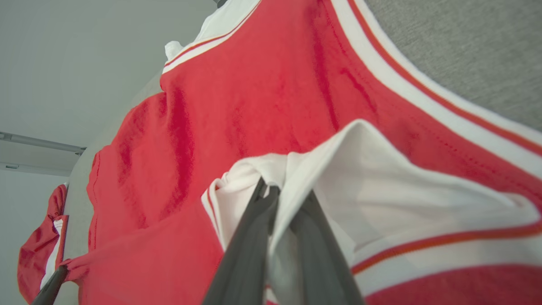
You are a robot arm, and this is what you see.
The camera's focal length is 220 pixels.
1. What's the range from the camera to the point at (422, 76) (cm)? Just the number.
11.4
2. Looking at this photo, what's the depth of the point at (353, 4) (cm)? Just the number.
14.7
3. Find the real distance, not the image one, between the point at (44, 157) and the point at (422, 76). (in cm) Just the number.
130.0
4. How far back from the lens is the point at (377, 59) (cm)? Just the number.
13.0
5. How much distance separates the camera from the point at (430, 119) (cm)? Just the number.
10.8
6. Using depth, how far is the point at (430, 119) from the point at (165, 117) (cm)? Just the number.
21.2
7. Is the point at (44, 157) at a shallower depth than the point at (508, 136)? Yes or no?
No
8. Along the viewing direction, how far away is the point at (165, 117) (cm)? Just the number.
21.4
